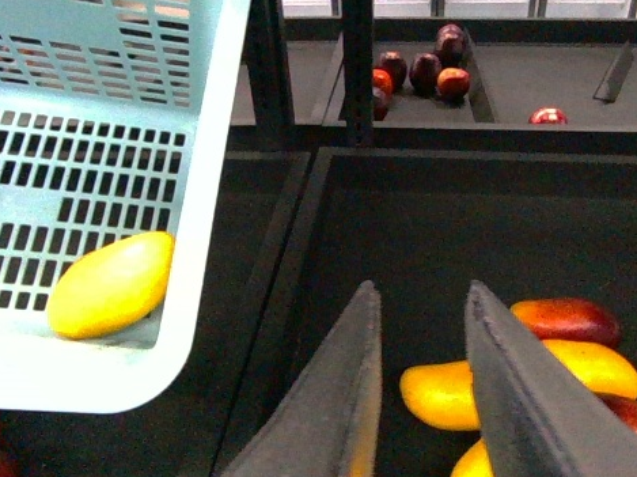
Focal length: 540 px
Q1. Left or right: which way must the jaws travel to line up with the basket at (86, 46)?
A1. left

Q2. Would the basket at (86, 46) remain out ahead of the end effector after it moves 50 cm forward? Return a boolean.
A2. false

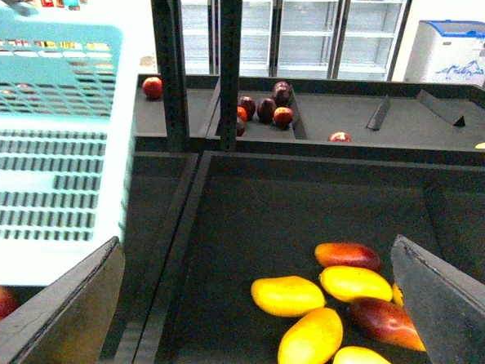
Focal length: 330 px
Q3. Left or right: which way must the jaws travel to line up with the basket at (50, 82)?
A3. left

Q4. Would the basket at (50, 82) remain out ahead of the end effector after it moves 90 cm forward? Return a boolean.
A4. false

